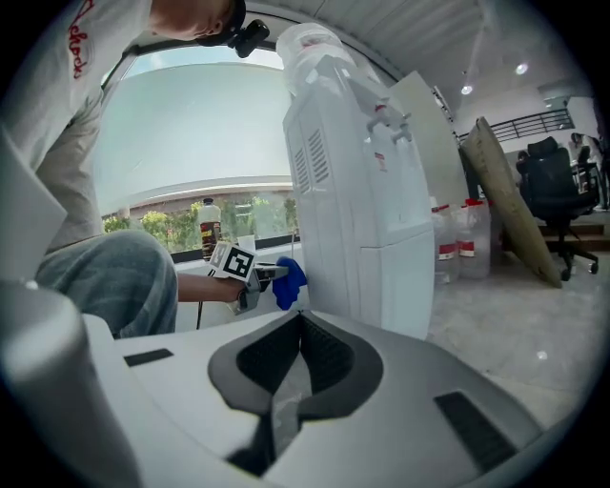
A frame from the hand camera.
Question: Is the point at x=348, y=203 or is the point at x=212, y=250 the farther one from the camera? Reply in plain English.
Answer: Probably the point at x=212, y=250.

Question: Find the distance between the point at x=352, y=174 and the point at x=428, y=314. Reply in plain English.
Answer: They're about 453mm apart.

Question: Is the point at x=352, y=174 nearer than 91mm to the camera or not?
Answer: no

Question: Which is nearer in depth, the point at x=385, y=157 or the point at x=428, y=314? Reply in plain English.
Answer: The point at x=385, y=157 is in front.

